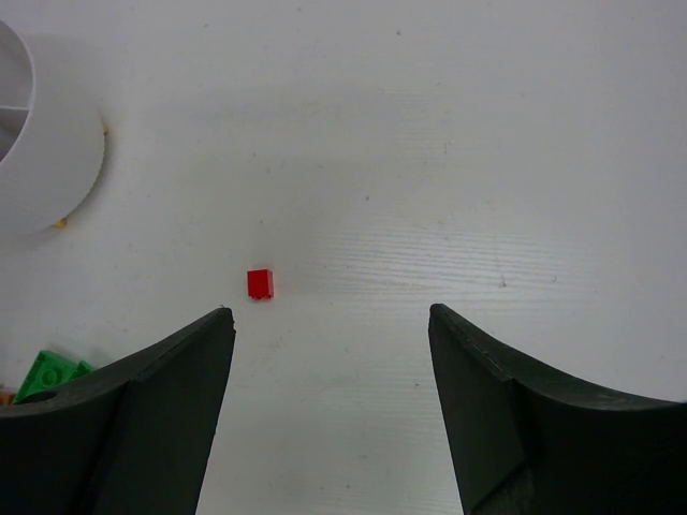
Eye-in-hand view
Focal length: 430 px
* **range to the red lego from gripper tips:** 0.176 m
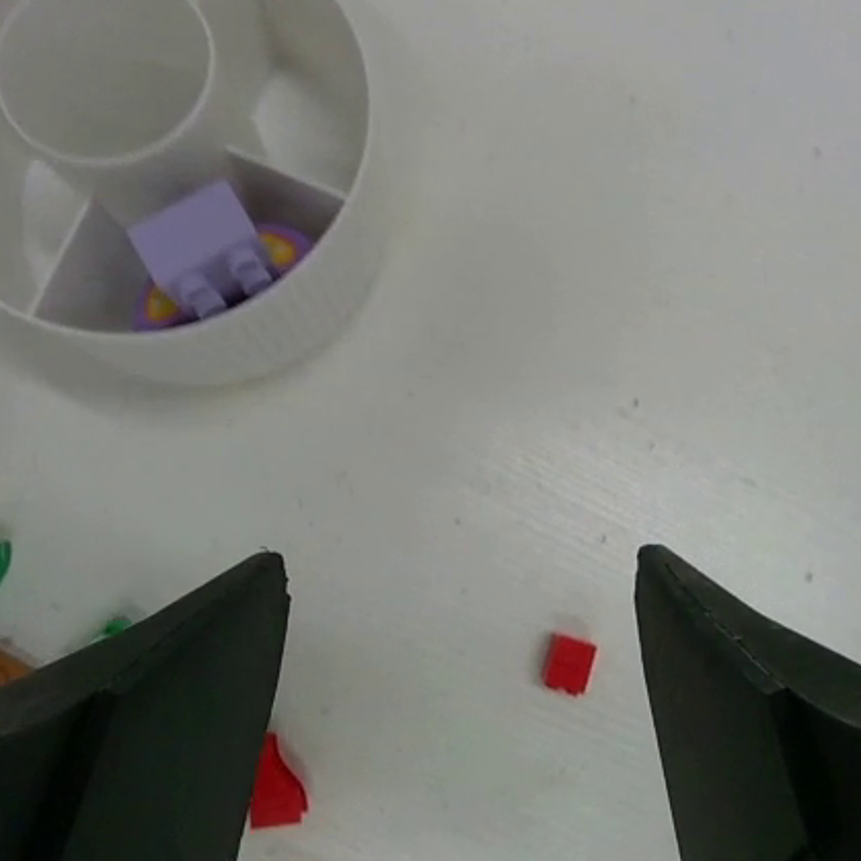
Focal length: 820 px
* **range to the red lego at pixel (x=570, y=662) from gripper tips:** 0.178 m
